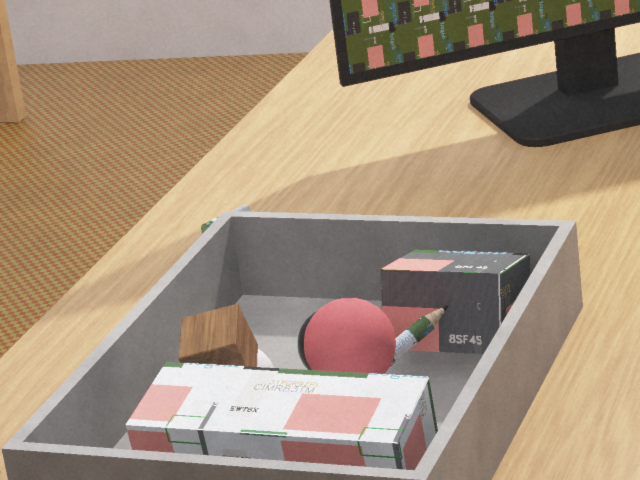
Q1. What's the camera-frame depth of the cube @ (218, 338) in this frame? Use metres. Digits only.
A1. 1.50

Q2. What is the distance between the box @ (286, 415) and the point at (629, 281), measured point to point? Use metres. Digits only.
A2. 0.41

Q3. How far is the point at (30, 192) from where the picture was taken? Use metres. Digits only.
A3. 3.91

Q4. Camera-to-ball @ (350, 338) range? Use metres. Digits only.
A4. 1.51

